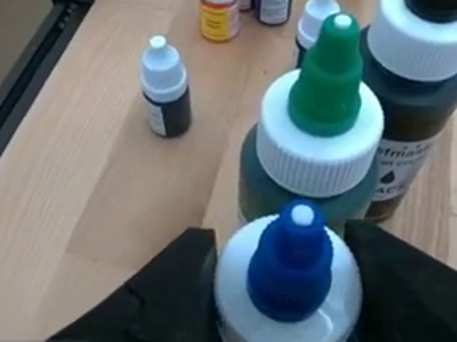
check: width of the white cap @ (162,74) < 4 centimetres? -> yes
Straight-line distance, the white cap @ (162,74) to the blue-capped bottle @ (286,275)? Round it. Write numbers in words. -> thirteen centimetres
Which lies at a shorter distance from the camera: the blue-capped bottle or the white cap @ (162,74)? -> the blue-capped bottle
